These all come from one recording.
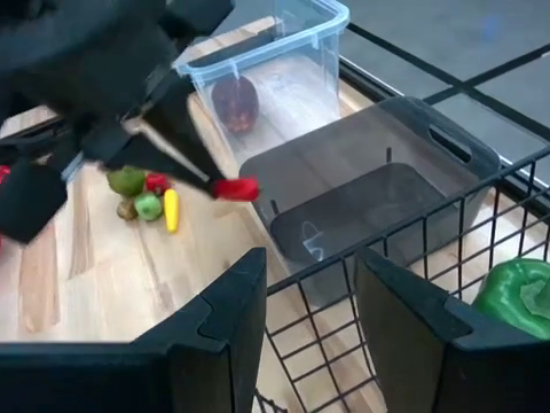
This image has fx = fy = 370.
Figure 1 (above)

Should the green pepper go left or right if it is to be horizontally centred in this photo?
left

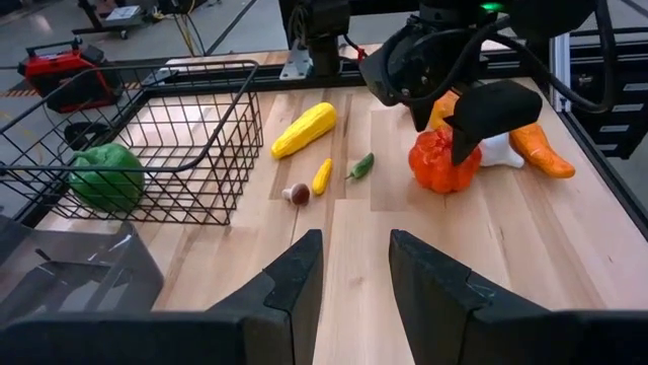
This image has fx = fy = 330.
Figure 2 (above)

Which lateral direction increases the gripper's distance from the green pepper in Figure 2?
right

